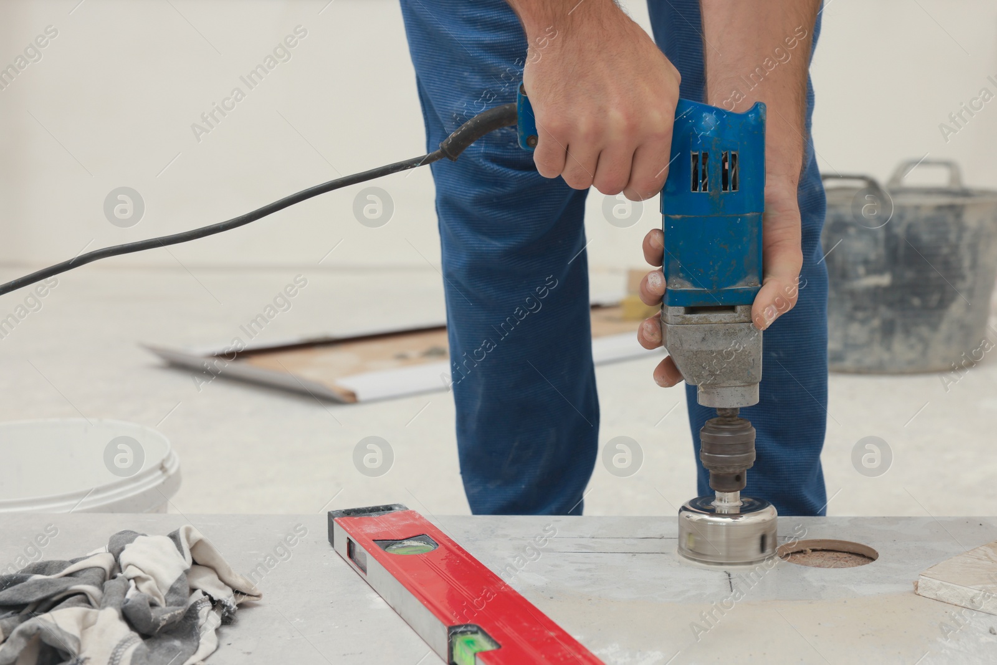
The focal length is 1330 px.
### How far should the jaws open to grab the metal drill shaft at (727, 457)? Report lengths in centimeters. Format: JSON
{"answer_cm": 4.1}

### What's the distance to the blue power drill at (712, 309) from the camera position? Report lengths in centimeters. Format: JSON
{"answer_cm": 96.7}

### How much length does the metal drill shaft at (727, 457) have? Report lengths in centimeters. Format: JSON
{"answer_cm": 7.7}

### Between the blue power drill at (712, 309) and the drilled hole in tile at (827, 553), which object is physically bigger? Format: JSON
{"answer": "blue power drill"}

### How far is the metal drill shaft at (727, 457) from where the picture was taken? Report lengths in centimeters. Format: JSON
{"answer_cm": 97.4}

